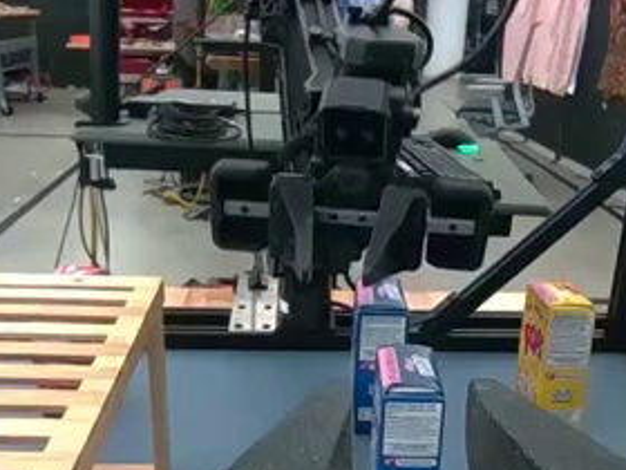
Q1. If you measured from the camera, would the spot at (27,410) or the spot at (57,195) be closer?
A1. the spot at (27,410)

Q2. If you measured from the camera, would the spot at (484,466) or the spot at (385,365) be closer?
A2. the spot at (484,466)

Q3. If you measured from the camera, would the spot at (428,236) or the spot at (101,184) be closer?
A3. the spot at (428,236)

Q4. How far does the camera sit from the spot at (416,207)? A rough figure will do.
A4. 46 cm

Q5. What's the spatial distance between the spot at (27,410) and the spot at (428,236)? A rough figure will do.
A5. 27 cm

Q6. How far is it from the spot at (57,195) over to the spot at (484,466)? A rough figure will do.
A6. 428 cm

